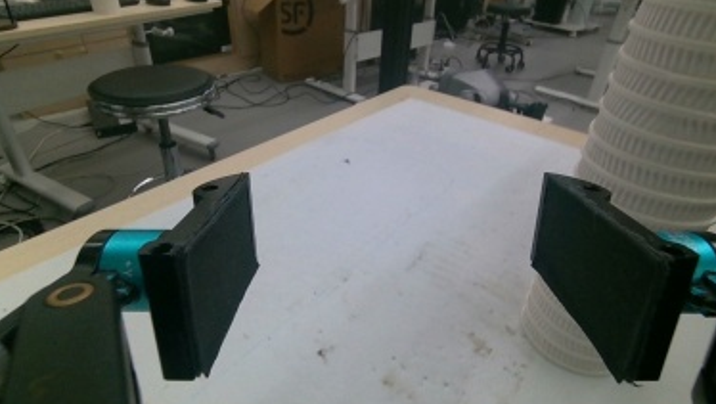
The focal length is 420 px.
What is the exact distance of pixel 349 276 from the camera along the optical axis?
1.199 ft

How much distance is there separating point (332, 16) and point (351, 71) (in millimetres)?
448

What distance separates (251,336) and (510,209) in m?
0.304

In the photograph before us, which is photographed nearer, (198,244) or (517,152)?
(198,244)

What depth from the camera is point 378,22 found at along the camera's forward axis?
225.5 cm

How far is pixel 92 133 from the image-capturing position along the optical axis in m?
1.953

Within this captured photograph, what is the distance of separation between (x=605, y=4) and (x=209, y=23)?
3.881 m

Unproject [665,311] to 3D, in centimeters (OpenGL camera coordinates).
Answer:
(5.0, -1.8, -6.7)

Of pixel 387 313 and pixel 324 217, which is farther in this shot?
pixel 324 217

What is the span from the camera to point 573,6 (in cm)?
401.4

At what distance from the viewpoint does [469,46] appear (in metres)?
3.565

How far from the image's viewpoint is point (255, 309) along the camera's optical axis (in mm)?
331

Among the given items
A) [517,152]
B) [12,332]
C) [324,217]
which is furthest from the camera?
[517,152]

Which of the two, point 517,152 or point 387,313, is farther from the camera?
point 517,152

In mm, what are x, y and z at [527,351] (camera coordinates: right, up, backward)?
(125, -110, -307)

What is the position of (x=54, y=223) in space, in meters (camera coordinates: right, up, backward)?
(-1.011, -0.070, -1.374)

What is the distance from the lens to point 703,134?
191 mm

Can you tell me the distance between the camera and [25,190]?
5.027 ft

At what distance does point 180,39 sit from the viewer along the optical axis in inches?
95.52

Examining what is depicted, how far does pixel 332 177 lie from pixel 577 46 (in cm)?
397.0

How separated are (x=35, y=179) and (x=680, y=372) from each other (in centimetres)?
186.0

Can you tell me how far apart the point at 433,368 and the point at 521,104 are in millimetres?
1964

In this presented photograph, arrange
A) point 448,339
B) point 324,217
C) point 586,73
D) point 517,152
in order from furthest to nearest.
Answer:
point 586,73
point 517,152
point 324,217
point 448,339
